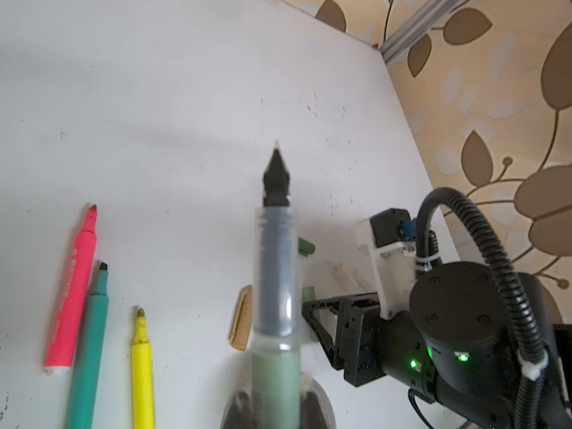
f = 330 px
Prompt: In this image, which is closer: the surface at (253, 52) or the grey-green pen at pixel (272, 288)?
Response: grey-green pen at pixel (272, 288)

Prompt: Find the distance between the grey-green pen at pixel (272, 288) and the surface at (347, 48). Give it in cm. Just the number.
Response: 72.0

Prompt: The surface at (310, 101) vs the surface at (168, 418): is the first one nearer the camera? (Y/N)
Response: N

